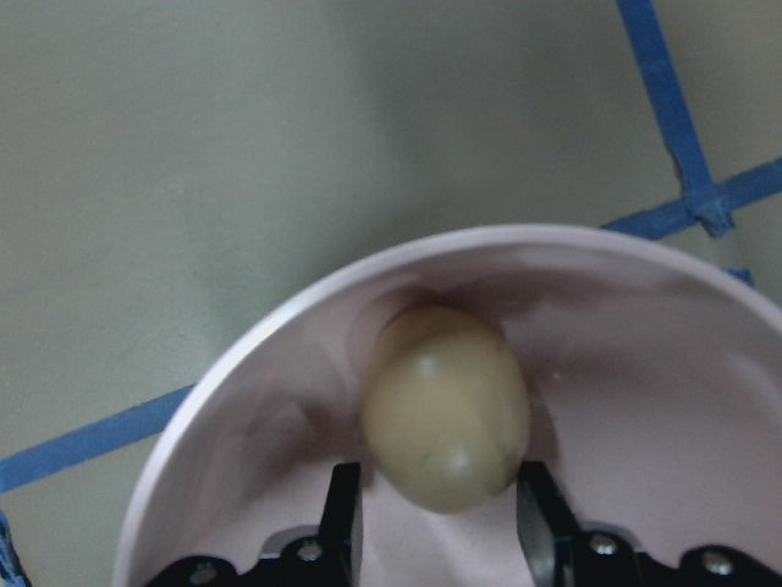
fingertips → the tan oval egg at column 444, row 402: 1.5 inches
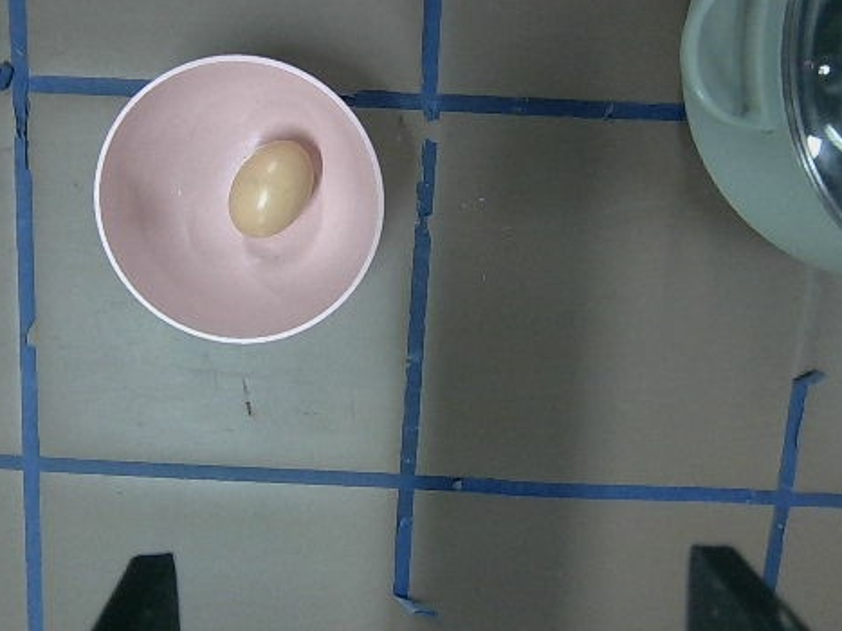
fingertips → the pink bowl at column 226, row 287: 13.0 inches
